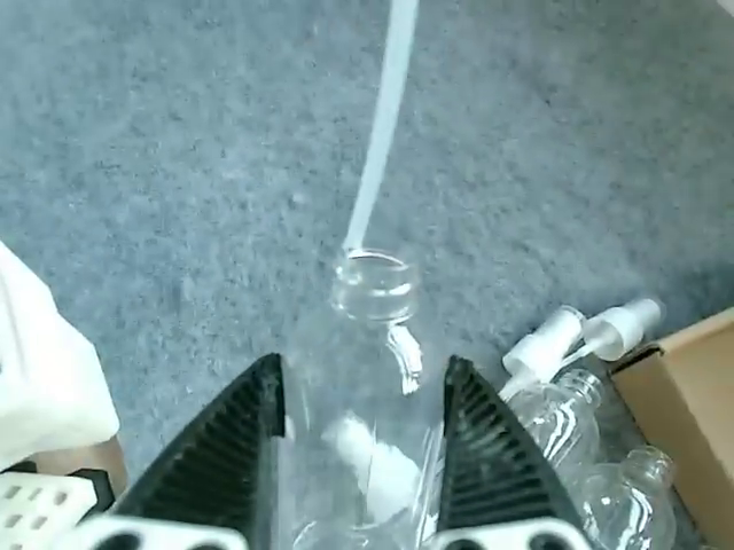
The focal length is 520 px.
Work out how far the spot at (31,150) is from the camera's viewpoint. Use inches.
The spot at (31,150) sits about 10.7 in away.
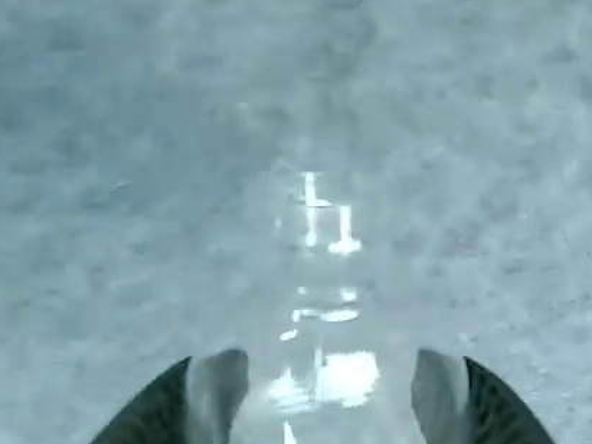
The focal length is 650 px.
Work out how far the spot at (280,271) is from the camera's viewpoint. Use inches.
The spot at (280,271) sits about 7.5 in away.
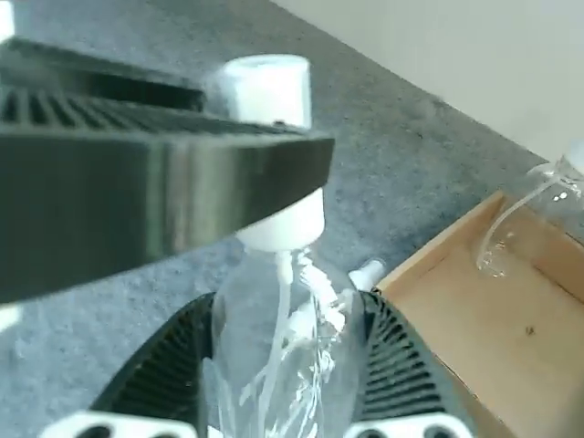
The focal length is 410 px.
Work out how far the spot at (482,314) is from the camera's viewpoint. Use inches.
The spot at (482,314) sits about 12.3 in away.
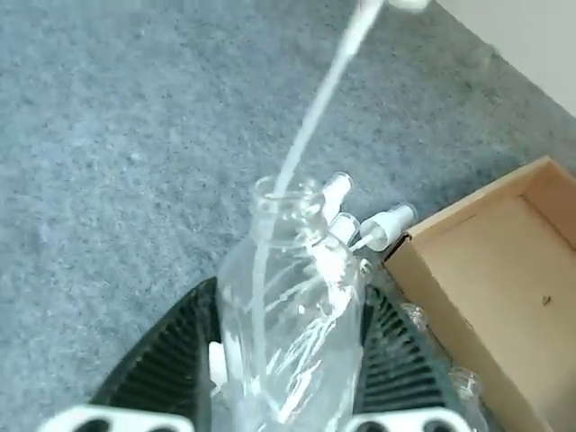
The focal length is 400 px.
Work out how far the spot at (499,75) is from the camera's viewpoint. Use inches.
The spot at (499,75) sits about 16.3 in away.
